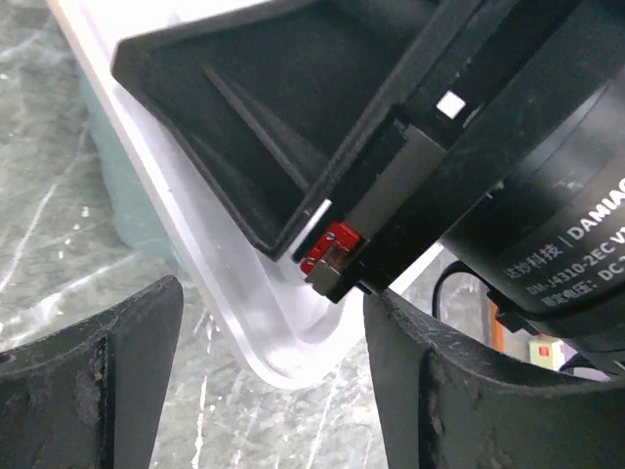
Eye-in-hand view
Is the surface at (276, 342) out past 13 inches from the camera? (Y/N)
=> N
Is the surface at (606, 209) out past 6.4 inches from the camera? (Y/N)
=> N
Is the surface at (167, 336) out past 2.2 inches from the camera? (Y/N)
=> Y
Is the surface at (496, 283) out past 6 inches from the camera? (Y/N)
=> N
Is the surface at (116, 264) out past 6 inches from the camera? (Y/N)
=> Y
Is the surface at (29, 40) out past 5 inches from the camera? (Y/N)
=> Y
